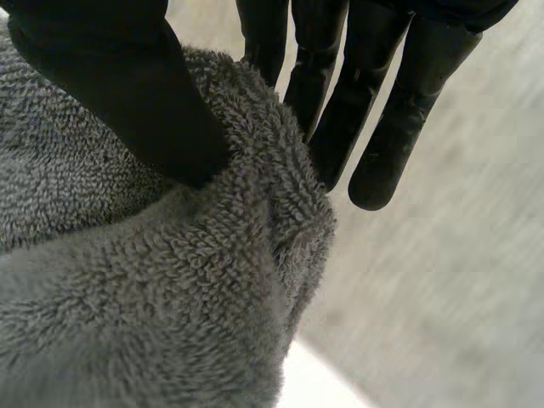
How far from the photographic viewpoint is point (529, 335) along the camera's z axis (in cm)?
46.2

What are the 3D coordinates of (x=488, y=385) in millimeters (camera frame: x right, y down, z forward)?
(314, 264, 474)

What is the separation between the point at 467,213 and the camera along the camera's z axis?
0.502 metres

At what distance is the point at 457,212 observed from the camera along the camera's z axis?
507mm

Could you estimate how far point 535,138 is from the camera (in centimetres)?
47.9

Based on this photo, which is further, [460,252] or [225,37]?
[225,37]

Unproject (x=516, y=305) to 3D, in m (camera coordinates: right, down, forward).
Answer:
(0.351, 0.148, 0.470)

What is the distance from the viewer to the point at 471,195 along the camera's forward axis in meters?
0.502

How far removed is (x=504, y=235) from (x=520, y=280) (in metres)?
0.066

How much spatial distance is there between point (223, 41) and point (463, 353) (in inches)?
27.64

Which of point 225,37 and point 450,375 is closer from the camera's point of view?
point 450,375

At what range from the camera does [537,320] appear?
46.0 centimetres

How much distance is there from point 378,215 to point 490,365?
264mm

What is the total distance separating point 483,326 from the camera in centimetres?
48.2

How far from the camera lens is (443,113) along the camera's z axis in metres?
0.526

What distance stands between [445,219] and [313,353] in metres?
0.303

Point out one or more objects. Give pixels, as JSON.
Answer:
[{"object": "towel", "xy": [127, 297]}]
